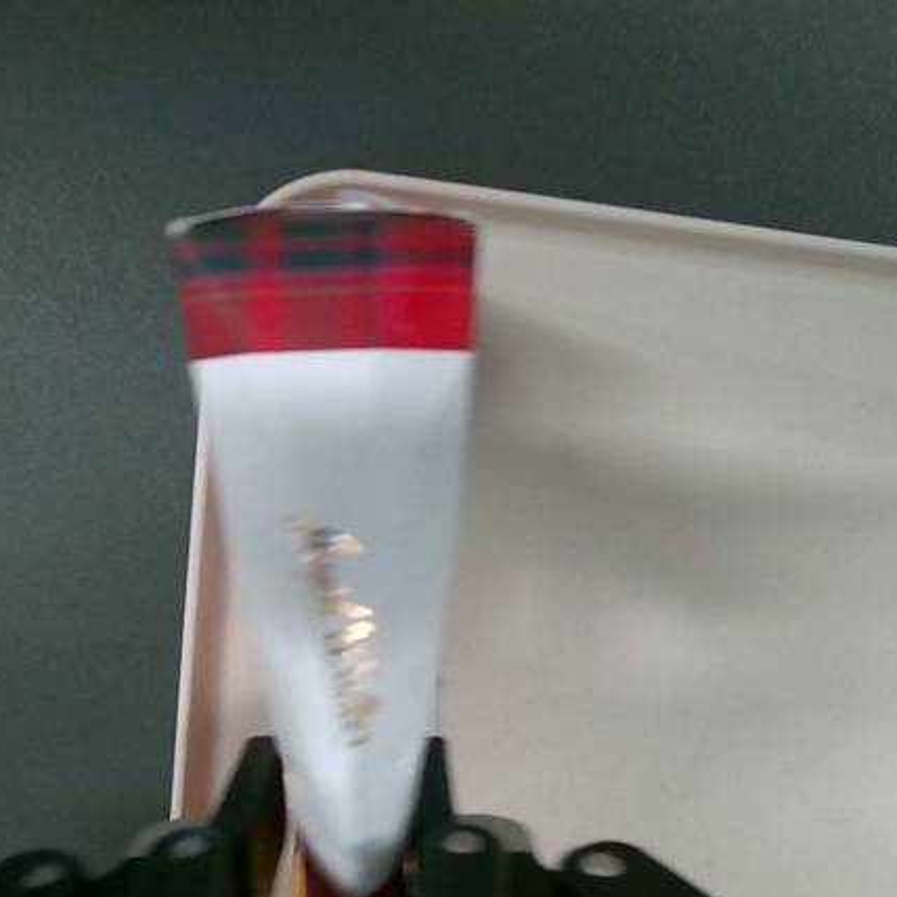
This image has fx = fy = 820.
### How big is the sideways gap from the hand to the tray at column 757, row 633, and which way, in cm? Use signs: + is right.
11.3

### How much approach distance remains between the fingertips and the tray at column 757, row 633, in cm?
6.5

